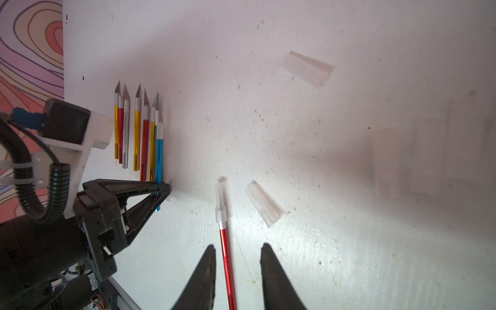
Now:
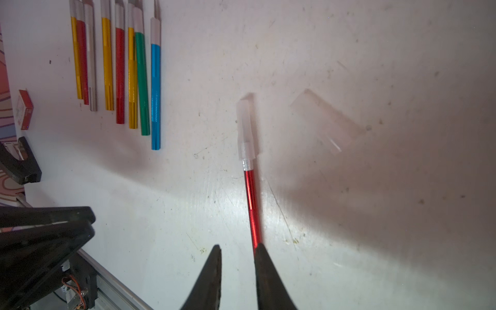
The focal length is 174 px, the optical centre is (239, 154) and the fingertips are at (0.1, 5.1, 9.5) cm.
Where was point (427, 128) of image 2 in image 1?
[318, 217]
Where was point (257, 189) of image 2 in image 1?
[229, 242]
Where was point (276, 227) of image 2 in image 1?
[241, 270]
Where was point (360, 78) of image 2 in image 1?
[282, 180]
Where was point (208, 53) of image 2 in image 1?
[199, 146]
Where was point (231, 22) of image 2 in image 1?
[212, 131]
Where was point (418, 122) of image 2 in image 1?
[313, 212]
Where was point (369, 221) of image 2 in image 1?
[294, 272]
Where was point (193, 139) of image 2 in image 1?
[190, 200]
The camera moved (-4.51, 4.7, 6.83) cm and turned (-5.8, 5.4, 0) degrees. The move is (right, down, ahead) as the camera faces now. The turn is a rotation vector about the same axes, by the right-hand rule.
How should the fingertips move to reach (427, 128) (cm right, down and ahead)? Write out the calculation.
Same point in image 1: (318, 217)
Lens distortion: small
Corrected for the turn = (318, 217) rotated by (5.8, -5.4, 0) degrees = (297, 196)
Shift in x = 297 - 427 = -130 px
Pixels from centre = 297 - 239 = 58 px
Depth = (focal length * move right - pixels from centre * move ahead) / shift = (174 * (-4.51) - 58 * 6.83) / (-130) = (-784.74 - 396.14) / (-130) = -1180.88 / (-130) = 9.1 cm
Right of the camera = (x - centre x) * depth / focal length = (427 - 239) * 9.1 / 174 = 9.8 cm
Down from the camera = (y - centre y) * depth / focal length = (128 - 154) * 9.1 / 174 = -1.4 cm
Offset = (right, down, depth) - fingertips = (9.8, -1.4, 9.1) - (0.1, 5.1, 9.5) = (9.7, -6.5, -0.4) cm
Between the fingers? no
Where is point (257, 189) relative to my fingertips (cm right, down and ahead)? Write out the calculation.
Same point in image 1: (229, 242)
Lens distortion: small
Corrected for the turn = (229, 242) rotated by (5.8, -5.4, 0) degrees = (213, 222)
Shift in x = 213 - 257 = -44 px
Pixels from centre = 213 - 239 = -26 px
Depth = (focal length * move right - pixels from centre * move ahead) / shift = (174 * (-4.51) - (-26) * 6.83) / (-44) = (-784.74 - (-177.58)) / (-44) = -607.16 / (-44) = 13.8 cm
Right of the camera ~ 1.4 cm
Down from the camera ~ 2.5 cm
Offset = (right, down, depth) - fingertips = (1.4, 2.5, 13.8) - (0.1, 5.1, 9.5) = (1.3, -2.6, 4.3) cm
Between the fingers? no
